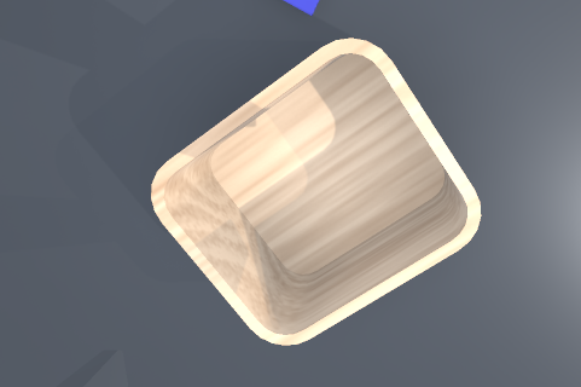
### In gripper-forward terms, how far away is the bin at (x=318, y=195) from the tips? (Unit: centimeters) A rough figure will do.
10 centimeters

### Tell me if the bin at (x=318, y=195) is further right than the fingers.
no

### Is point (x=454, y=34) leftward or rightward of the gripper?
right

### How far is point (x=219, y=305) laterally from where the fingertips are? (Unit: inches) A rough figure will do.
3 inches left

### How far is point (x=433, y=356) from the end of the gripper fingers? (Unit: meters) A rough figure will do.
0.13 meters

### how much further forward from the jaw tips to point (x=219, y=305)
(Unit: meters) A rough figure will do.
0.11 meters

